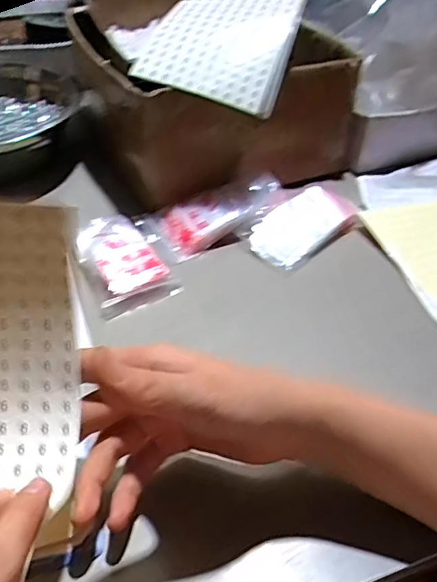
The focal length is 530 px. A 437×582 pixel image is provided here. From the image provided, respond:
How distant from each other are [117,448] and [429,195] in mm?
492

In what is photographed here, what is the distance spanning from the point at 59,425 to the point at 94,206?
34.7 centimetres

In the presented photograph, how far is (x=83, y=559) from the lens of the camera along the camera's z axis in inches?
11.63

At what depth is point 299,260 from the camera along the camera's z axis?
52.7 centimetres

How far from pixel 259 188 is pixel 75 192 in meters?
0.214

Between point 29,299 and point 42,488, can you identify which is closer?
point 42,488

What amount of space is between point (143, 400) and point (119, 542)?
118 mm

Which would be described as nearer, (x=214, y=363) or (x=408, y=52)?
(x=214, y=363)

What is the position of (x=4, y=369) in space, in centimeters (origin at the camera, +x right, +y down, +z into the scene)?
(-12.3, 4.5, 30.4)

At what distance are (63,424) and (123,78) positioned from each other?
14.50 inches

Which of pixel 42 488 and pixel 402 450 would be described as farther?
pixel 402 450

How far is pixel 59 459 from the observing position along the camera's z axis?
291 mm

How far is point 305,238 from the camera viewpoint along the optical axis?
1.781 ft

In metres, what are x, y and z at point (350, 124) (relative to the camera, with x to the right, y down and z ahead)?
(0.154, -0.193, 0.647)

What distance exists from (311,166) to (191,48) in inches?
8.55

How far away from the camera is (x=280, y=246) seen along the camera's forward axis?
53.3cm

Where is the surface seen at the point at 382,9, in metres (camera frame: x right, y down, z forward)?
(0.208, -0.356, 0.715)

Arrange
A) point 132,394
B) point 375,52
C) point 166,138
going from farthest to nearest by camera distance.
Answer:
point 375,52 > point 166,138 > point 132,394

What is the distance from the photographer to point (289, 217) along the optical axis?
1.814 ft

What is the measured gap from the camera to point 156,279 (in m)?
0.486

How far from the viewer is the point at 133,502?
0.305m

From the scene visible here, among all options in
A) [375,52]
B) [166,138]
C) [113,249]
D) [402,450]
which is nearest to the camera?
[402,450]

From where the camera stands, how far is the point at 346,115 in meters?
0.639
